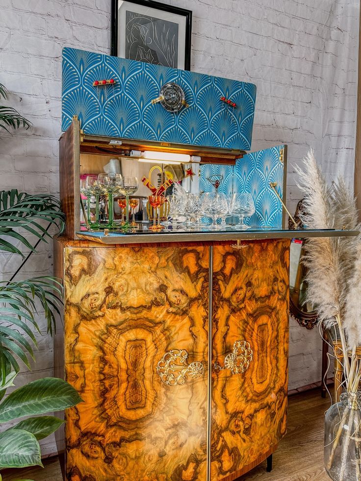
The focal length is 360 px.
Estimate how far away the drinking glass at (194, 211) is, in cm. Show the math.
Opposite edges: (193, 193), (194, 226)
True span: about 16.9 cm
Apparent span = sqrt((194 - 193)^2 + (226 - 193)^2) = 33 px
Depth = focal length * true span / apparent span = 360 * 16.9 / 33 = 184.4 cm
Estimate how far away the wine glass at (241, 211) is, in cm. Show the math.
Opposite edges: (241, 192), (241, 229)
True span: about 19.0 cm
Apparent span = 229 - 192 = 37 px
Depth = focal length * true span / apparent span = 360 * 19.0 / 37 = 184.9 cm
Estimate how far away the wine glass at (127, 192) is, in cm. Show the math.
Opposite edges: (136, 177), (125, 225)
True span: about 21.9 cm
Apparent span = sqrt((136 - 125)^2 + (225 - 177)^2) = 49 px
Depth = focal length * true span / apparent span = 360 * 21.9 / 49 = 160.9 cm
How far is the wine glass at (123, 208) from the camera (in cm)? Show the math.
Opposite edges: (121, 198), (121, 225)
True span: about 12.9 cm
Apparent span = 225 - 198 = 27 px
Depth = focal length * true span / apparent span = 360 * 12.9 / 27 = 172.0 cm
